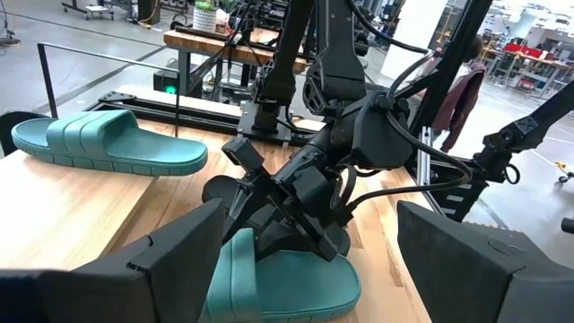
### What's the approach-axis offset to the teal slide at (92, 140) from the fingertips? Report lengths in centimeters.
Something like 27.4 centimetres.

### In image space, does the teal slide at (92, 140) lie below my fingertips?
No.

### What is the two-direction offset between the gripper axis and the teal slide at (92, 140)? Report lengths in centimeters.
The gripper should go 27.3 centimetres left and 4.6 centimetres down.

